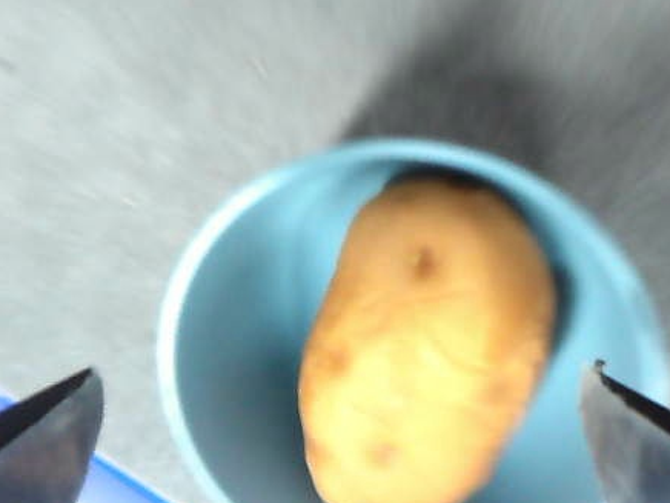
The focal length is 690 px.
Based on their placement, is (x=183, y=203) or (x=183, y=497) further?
(x=183, y=497)

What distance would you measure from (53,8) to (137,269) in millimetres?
84

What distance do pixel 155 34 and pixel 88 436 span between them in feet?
0.42

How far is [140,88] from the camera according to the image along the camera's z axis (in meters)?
0.21

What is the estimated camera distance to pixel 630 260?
200 millimetres

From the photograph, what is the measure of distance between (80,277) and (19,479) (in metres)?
0.15

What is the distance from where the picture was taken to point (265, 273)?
19.5cm

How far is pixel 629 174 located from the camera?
0.632 feet

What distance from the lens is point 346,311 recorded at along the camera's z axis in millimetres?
168

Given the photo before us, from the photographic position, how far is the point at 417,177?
17.3 cm

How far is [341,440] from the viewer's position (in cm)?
17.2

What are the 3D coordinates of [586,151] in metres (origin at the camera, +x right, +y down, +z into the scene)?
(0.070, -0.028, 0.193)

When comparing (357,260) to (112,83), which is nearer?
(357,260)

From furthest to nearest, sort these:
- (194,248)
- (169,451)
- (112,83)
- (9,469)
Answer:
(169,451) → (112,83) → (194,248) → (9,469)

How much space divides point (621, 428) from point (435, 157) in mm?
64

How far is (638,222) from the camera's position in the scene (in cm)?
19.6

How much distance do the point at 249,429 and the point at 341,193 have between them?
7.1cm

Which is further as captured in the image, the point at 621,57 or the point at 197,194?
the point at 197,194

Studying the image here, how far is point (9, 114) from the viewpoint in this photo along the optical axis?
223mm

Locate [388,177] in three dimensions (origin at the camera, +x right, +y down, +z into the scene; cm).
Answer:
(1.4, -1.9, 18.1)

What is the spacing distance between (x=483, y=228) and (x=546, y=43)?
60 millimetres

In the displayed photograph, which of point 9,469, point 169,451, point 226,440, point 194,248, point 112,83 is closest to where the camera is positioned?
point 9,469

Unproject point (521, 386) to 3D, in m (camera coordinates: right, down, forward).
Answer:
(0.045, 0.033, 0.166)
